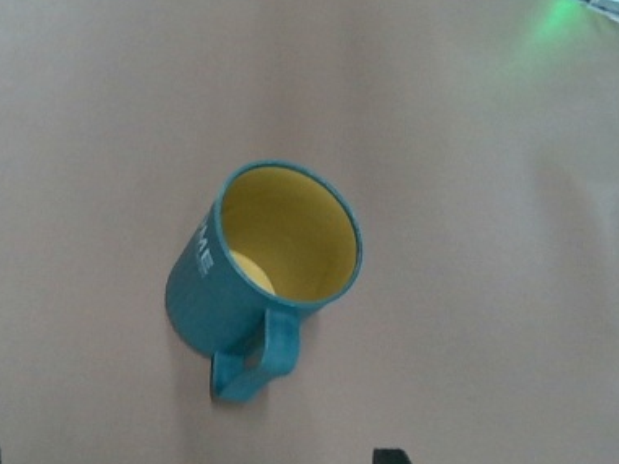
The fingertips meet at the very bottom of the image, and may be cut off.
How far to the left or right of where the gripper is pointing is the cup? 38 mm to the right.
What's the approach distance from the fingertips to the handle at <239, 373>? Around 163 mm.
Report the distance the cup lies ahead of the fingertips along the gripper's heading. Around 209 mm.
up or down, end-effector frame, gripper line to the cup, how far 27 mm up.
Follow the gripper's pointing line: does it get within 20 mm of the handle at <239, 373>? No.
